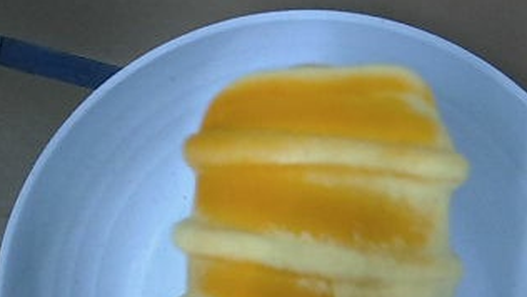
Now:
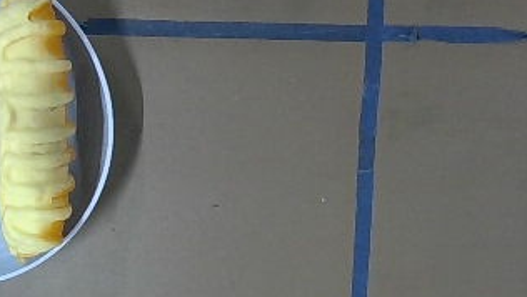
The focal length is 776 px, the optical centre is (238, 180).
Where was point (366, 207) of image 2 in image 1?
out of view
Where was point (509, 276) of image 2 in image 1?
out of view
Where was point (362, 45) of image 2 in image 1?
out of view
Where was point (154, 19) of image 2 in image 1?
out of view
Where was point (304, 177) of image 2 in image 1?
out of view
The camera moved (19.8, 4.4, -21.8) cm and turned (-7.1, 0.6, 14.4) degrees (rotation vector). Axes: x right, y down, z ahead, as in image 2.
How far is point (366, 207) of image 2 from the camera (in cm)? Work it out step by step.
Match in image 1: out of view, so can't triangulate
Depth ≈ 48.6 cm
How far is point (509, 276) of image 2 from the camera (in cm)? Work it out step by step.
Match in image 1: out of view, so can't triangulate
Depth ≈ 48.9 cm
